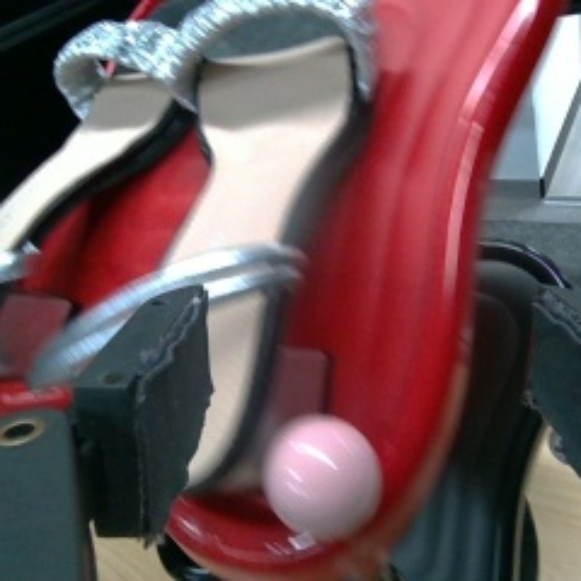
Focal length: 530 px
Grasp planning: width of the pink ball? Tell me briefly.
The pink ball is approximately 1.3 inches in width.
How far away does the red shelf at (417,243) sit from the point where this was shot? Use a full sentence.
From the viewpoint of this photo, the red shelf is 7.3 inches away.
